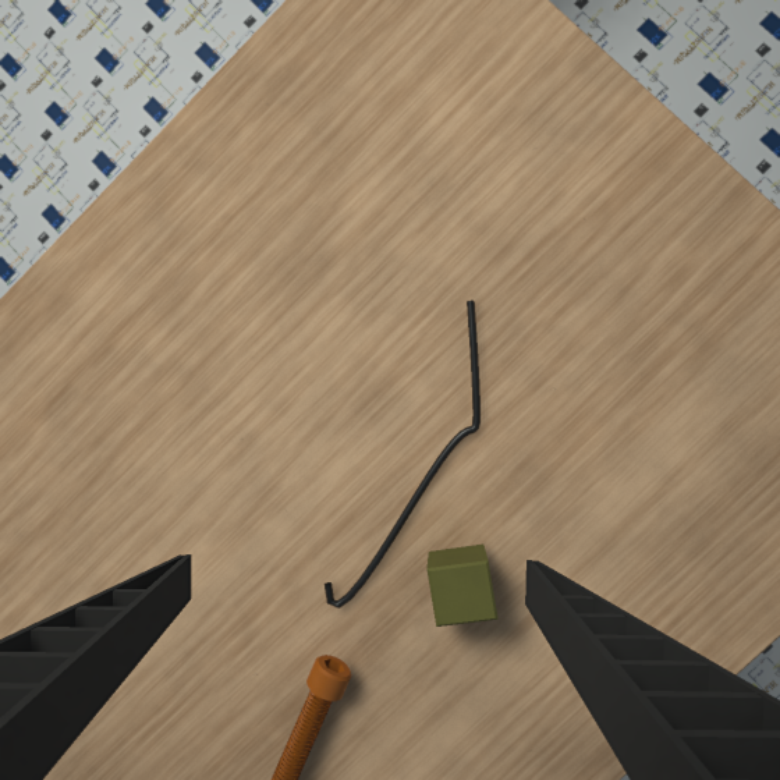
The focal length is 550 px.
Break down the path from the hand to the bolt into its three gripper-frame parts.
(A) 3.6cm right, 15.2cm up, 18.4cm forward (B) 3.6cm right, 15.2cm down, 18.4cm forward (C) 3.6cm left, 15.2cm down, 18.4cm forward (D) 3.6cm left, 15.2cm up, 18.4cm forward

C

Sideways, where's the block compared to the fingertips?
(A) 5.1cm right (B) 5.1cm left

A

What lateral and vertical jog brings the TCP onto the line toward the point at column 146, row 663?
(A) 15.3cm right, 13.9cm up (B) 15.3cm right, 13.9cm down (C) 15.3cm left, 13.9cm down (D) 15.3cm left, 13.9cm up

C

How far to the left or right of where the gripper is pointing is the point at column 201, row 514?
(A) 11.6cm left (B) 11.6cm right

A

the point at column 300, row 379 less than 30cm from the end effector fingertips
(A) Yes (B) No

A

